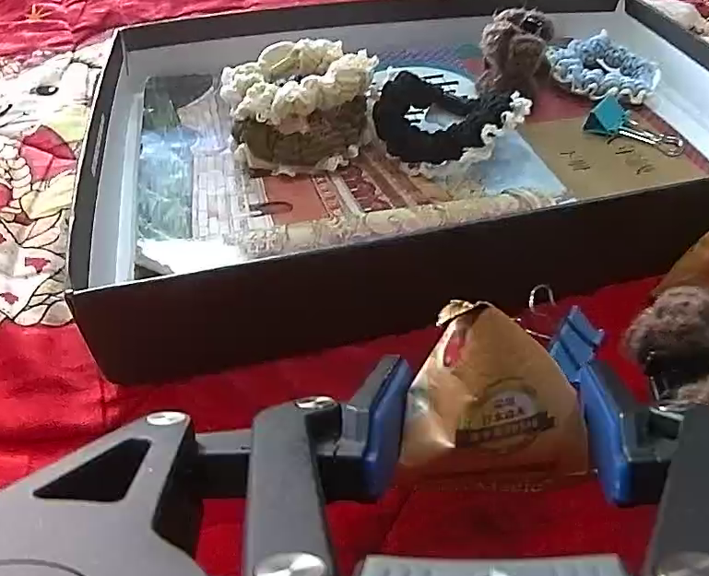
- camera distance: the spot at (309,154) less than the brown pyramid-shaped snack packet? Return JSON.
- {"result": false}
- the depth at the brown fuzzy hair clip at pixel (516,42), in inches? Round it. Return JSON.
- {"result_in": 12}
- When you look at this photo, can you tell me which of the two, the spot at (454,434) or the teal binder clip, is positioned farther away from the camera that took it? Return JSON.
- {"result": "teal binder clip"}
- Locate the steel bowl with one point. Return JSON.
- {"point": null}
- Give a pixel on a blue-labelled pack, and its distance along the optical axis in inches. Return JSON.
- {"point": null, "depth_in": null}
